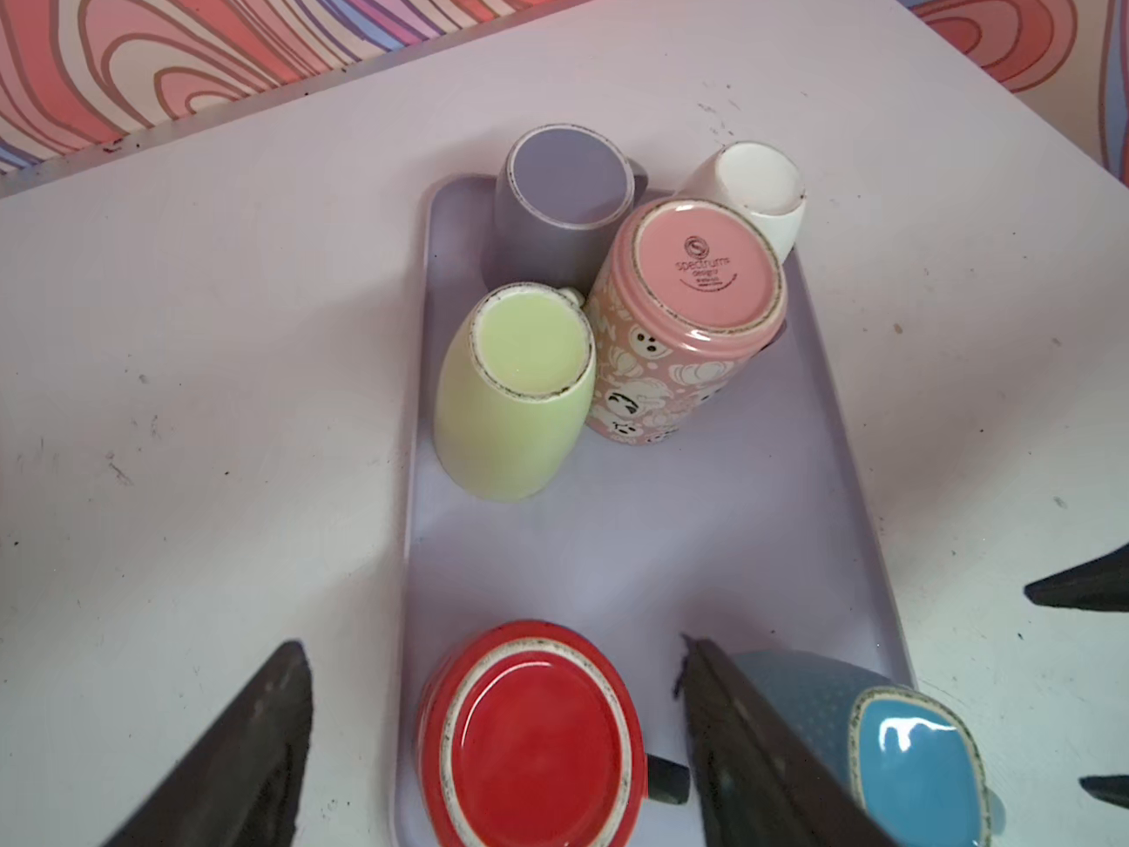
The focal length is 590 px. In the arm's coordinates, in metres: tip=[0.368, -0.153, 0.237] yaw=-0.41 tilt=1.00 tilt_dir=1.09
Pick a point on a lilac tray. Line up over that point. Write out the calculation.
Lilac tray: at (709, 535)
Spot straight below the gripper: (450, 702)
Offset right in the picture ~ 0.152 m
Offset up in the picture ~ 0.078 m
Picture right, in the arm's axes = (cos(yaw), sin(yaw)) = (cos(-0.41), sin(-0.41)) = (0.917, -0.399)
Picture up, in the arm's axes = (-sin(yaw), cos(yaw)) = (0.399, 0.917)
Move = offset right * picture right + offset up * picture up = 0.152 * (0.917, -0.399) + 0.078 * (0.399, 0.917) = (0.171, 0.011) m
New position = tip + move = (0.368, -0.153) + (0.171, 0.011) = (0.539, -0.142) m
Length of the move = sqrt(0.171**2 + 0.011**2) = 0.171 m
Lined up already (within 0.02 m)? 0.171 >= 0.02, so no
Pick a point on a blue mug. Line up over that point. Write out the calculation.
Blue mug: at (895, 745)
Spot straight below the gripper: (450, 702)
Offset right in the picture ~ 0.157 m
Offset up in the picture ~ -0.015 m
Picture right, in the arm's axes = (cos(yaw), sin(yaw)) = (cos(-0.41), sin(-0.41)) = (0.917, -0.399)
Picture up, in the arm's axes = (-sin(yaw), cos(yaw)) = (0.399, 0.917)
Move = offset right * picture right + offset up * picture up = 0.157 * (0.917, -0.399) + (-0.015) * (0.399, 0.917) = (0.138, -0.076) m
New position = tip + move = (0.368, -0.153) + (0.138, -0.076) = (0.506, -0.229) m
Length of the move = sqrt(0.138**2 + (-0.076)**2) = 0.158 m
Lined up already (within 0.02 m)? 0.158 >= 0.02, so no
